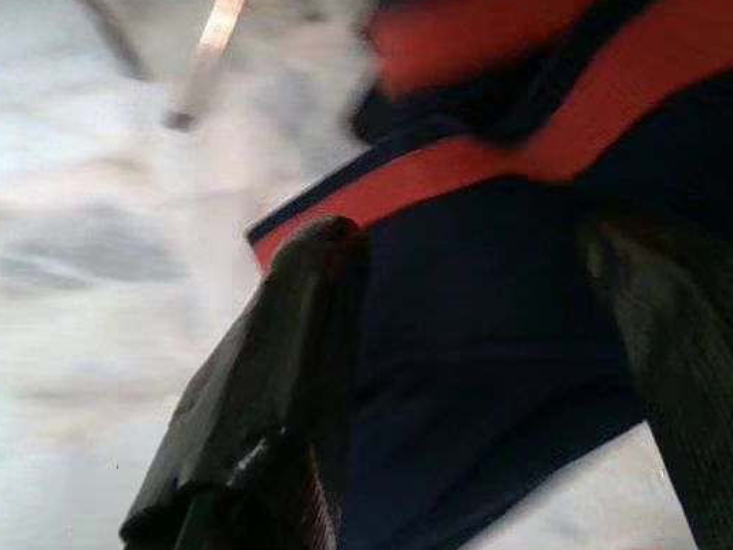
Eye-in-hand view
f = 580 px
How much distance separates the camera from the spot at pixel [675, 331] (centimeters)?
roughly 7.0 cm
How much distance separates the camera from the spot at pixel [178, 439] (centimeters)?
roughly 6.3 cm
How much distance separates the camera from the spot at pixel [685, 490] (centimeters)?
roughly 7.0 cm
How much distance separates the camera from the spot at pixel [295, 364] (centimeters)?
roughly 6.3 cm
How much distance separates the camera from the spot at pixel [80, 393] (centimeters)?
roughly 82.5 cm
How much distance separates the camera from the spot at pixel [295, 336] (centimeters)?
roughly 6.6 cm
